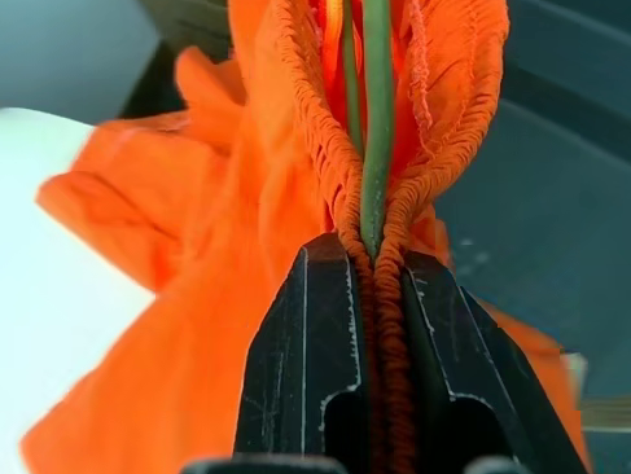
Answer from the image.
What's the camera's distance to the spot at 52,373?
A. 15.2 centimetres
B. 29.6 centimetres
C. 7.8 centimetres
B
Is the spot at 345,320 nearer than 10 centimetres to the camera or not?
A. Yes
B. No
A
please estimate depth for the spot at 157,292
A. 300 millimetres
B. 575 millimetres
A
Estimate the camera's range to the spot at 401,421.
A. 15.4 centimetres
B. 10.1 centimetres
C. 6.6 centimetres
C
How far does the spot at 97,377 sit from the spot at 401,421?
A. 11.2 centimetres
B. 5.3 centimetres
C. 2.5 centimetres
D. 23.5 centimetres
D
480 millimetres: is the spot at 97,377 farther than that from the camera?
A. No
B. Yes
A
